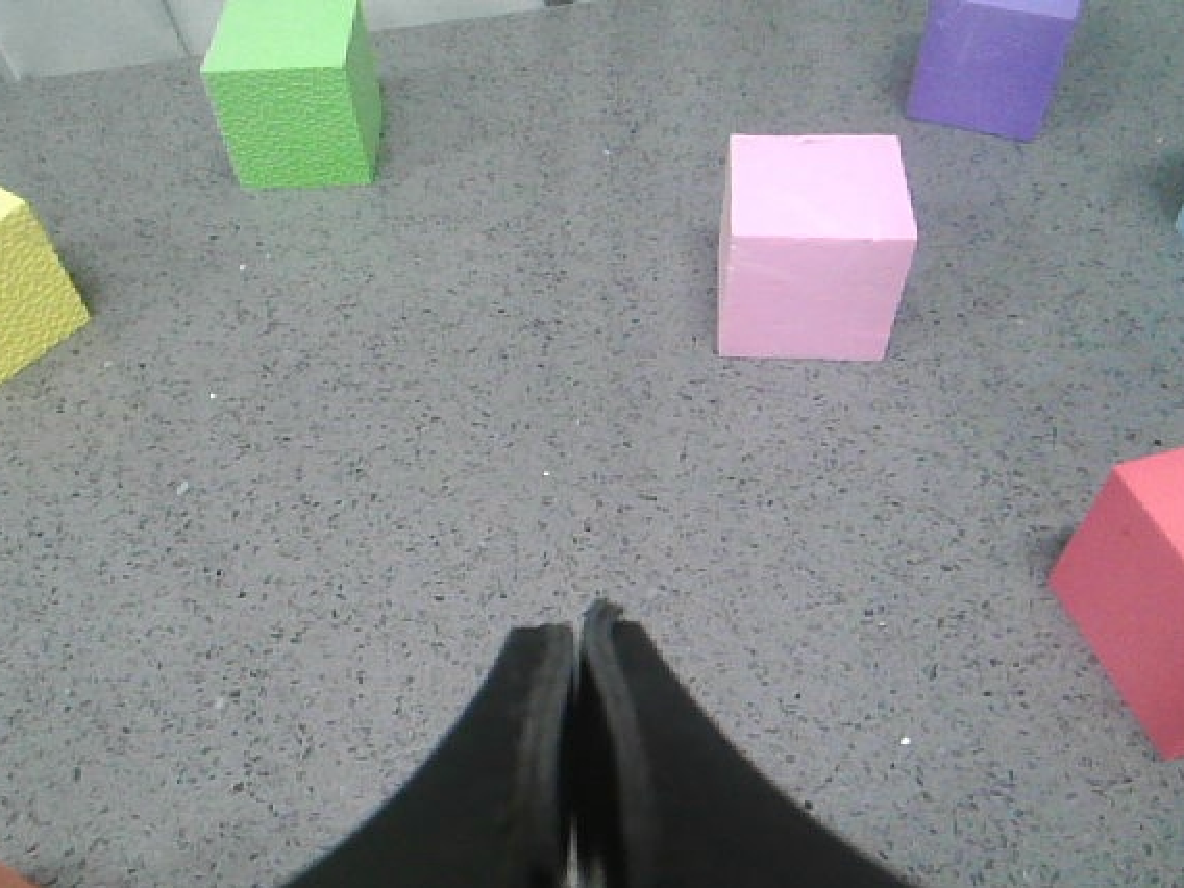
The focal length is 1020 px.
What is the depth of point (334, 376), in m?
0.397
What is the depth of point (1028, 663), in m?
0.309
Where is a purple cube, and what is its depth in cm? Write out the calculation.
Position in the image: (993, 53)
Opposite edges: (922, 43), (1059, 72)
Size in pixels = √((1059 − 922)² + (72 − 43)²) = 140 px
Physical size ≈ 5.9 cm
Depth = focal length × physical size ÷ size in pixels = 1020 × 5.9 ÷ 140 = 43.0 cm
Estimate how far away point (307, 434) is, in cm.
37.9
